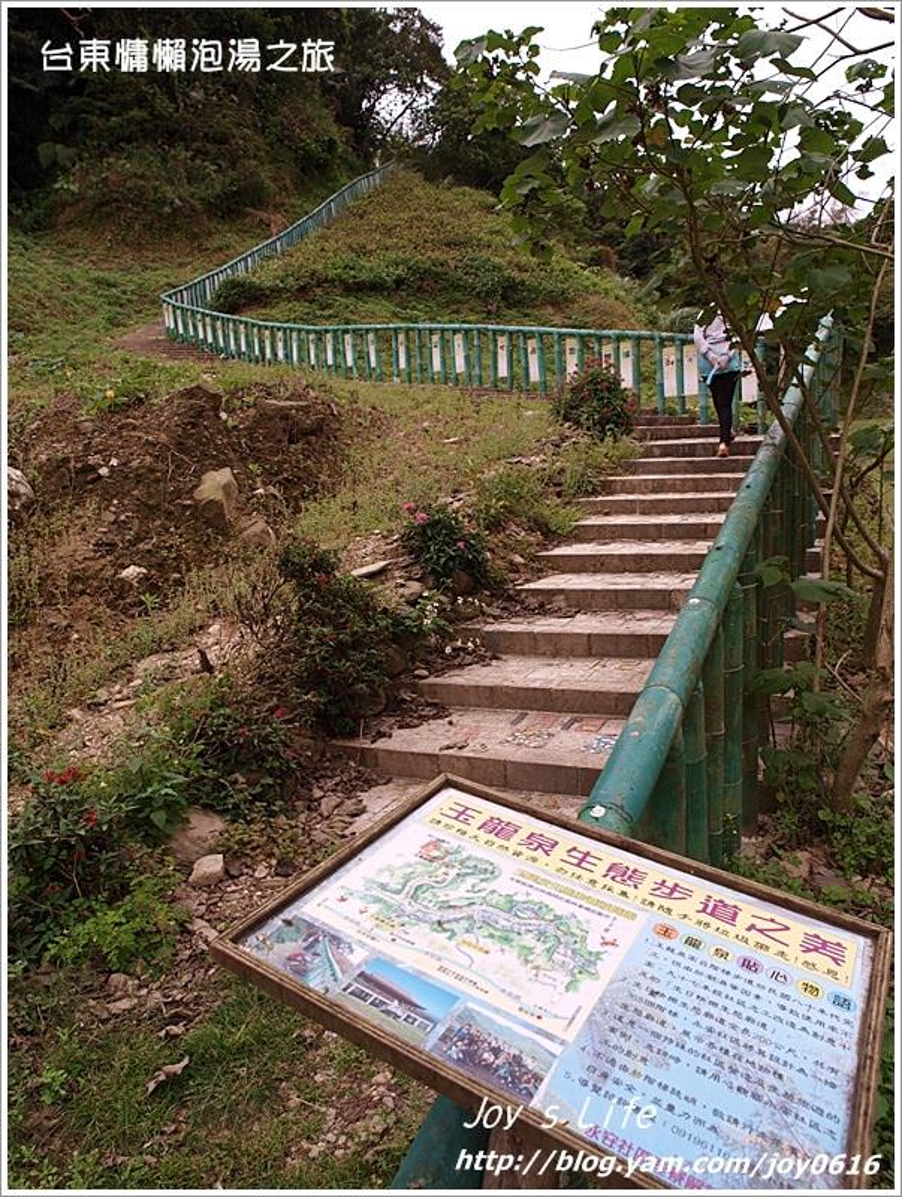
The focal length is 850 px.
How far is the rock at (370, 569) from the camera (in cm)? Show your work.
Endpoints: (352, 575), (391, 563)
Actual size ≈ 24.6 cm
Size in the image = √((391 − 352)² + (575 − 563)²) = 41 px
Distance from the camera = focal length × actual size ÷ size in the image = 850 × 24.6 ÷ 41 = 510.0 cm
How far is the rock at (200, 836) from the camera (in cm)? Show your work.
Endpoints: (206, 810), (186, 865)
Actual size ≈ 22.5 cm
Size in the image = √((206 − 186)² + (865 − 810)²) = 59 px
Distance from the camera = focal length × actual size ÷ size in the image = 850 × 22.5 ÷ 59 = 324.2 cm
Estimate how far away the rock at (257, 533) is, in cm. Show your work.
Endpoints: (237, 535), (275, 535)
Actual size ≈ 27.7 cm
Size in the image = 275 − 237 = 38 px
Distance from the camera = focal length × actual size ÷ size in the image = 850 × 27.7 ÷ 38 = 619.6 cm
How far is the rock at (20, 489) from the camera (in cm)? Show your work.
Endpoints: (12, 466), (13, 513)
Actual size ≈ 33.5 cm
Size in the image = √((13 − 12)² + (513 − 466)²) = 47 px
Distance from the camera = focal length × actual size ÷ size in the image = 850 × 33.5 ÷ 47 = 605.9 cm
